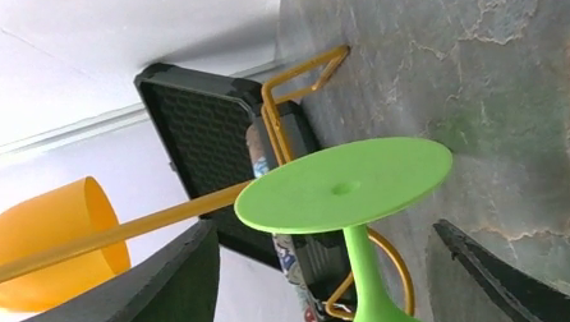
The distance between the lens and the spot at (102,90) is 80.9 cm.
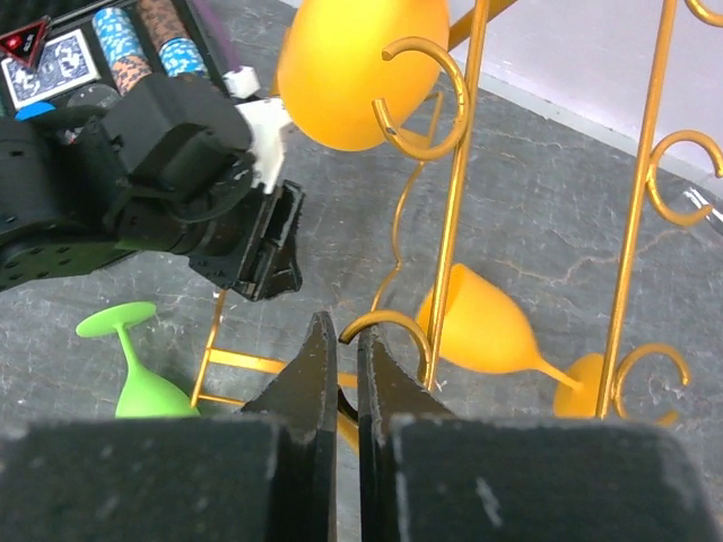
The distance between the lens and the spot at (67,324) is 51.3 cm.
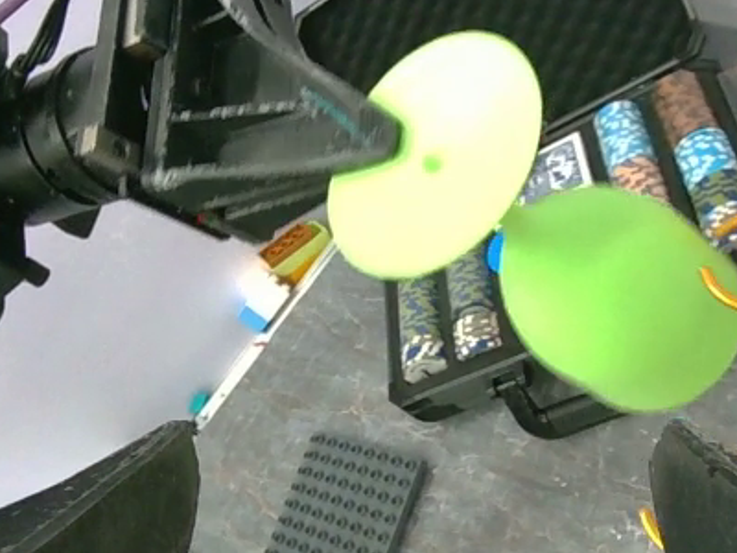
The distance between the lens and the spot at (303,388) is 81.6 cm.
